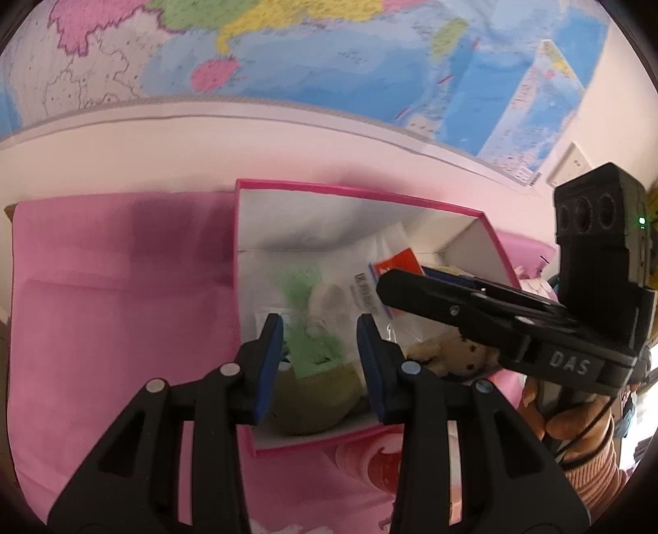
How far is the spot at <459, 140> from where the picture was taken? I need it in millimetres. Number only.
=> 214
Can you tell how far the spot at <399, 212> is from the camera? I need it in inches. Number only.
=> 9.4
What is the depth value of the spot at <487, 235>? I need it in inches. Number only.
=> 10.2
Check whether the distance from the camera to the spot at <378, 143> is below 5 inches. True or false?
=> false
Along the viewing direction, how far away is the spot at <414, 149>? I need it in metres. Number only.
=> 0.222
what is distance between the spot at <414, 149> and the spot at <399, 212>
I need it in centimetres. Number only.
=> 6.6
